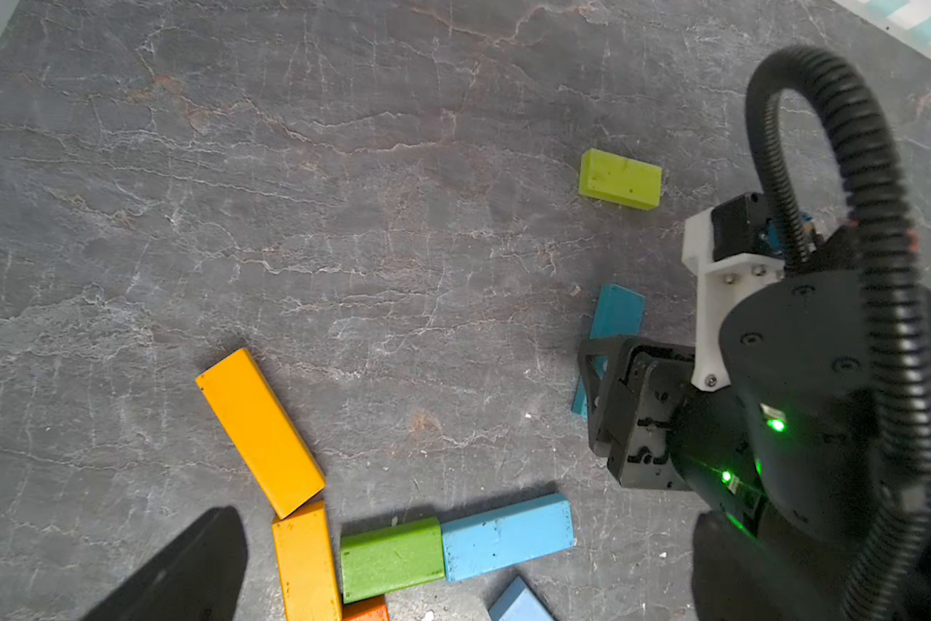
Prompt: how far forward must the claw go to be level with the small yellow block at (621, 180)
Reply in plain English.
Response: Along the tool axis, the small yellow block at (621, 180) sits beyond the tool tip by 28 cm.

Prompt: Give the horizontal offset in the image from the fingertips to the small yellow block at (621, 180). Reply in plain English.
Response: The off-center distance of the small yellow block at (621, 180) from the gripper centerline is 12 cm to the right.

